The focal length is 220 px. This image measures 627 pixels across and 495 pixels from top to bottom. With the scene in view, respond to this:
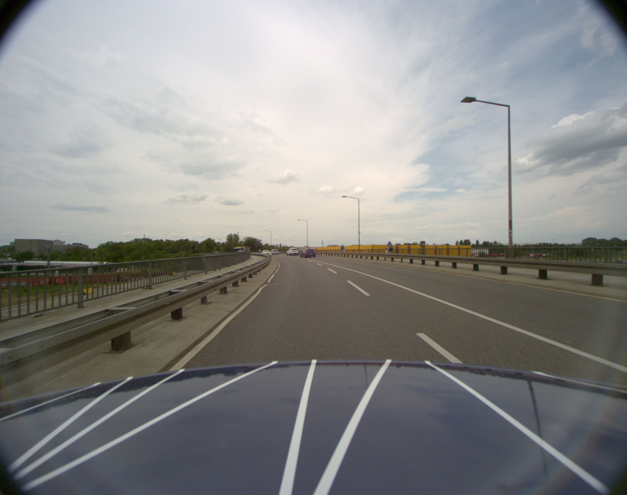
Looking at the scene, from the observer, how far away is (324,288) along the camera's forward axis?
876 cm

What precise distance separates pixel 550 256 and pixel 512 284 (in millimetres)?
3826

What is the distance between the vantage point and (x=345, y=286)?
8.93m

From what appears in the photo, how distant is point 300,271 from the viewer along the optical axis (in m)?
15.9

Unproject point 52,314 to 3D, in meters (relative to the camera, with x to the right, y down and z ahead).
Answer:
(-6.31, 1.55, 5.30)

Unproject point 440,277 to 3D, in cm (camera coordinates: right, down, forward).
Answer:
(581, 126, 1018)

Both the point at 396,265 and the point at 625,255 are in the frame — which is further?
the point at 396,265

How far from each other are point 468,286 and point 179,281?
11.5 m

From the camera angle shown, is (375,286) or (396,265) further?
(396,265)

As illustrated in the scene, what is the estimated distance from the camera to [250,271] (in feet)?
31.9

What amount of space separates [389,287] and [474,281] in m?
3.47

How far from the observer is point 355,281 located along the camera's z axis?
9.95m

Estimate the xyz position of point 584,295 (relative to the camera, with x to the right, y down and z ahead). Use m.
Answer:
(7.13, 1.20, 5.82)

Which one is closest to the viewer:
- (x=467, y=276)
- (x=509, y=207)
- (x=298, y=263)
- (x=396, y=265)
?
(x=467, y=276)

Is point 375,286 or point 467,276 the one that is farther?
point 467,276

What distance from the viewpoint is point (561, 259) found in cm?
907

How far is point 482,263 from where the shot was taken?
9316mm

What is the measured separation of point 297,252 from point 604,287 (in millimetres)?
42018

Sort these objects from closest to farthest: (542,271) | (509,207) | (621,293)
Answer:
1. (621,293)
2. (542,271)
3. (509,207)

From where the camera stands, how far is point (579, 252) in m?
8.50

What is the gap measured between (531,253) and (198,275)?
631 inches

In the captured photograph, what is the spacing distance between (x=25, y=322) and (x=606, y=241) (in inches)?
2937

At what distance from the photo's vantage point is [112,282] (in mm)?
6137
